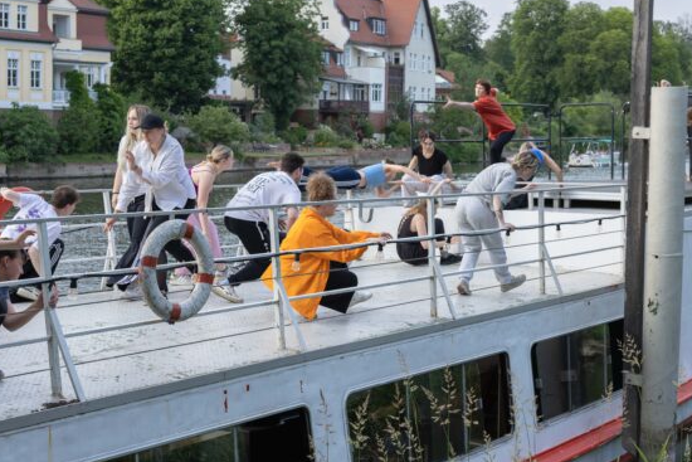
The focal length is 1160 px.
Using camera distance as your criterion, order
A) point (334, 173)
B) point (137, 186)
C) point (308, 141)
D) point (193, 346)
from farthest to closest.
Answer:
point (308, 141) > point (334, 173) > point (137, 186) > point (193, 346)

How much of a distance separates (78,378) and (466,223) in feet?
16.2

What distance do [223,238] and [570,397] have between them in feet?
59.1

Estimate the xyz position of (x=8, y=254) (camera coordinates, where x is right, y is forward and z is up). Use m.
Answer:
(-2.08, 7.06, -0.15)

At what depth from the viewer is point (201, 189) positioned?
9.78 m

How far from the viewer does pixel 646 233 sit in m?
10.7

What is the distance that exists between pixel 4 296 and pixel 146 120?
2.84 m

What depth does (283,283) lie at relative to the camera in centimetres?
830

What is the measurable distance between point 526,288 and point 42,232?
18.7 ft

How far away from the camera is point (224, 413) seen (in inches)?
273

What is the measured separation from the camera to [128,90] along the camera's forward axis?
70.0 m

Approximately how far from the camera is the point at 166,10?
6767cm

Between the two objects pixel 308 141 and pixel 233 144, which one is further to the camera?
pixel 308 141

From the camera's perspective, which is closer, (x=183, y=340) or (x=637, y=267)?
(x=183, y=340)

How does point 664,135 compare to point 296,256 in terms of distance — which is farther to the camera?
point 664,135

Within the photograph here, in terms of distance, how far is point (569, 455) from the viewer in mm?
10127

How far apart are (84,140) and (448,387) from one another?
51.7 m

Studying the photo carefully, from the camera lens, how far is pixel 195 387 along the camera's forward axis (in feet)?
22.2

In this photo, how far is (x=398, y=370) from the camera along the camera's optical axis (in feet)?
27.3

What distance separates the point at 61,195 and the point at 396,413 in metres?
3.13

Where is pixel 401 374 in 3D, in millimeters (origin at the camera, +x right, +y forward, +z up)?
(399, 8290, -1023)

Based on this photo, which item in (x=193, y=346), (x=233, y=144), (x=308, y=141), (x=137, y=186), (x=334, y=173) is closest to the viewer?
(x=193, y=346)

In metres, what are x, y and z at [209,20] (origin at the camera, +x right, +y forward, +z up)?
(-8.10, 68.44, 12.47)
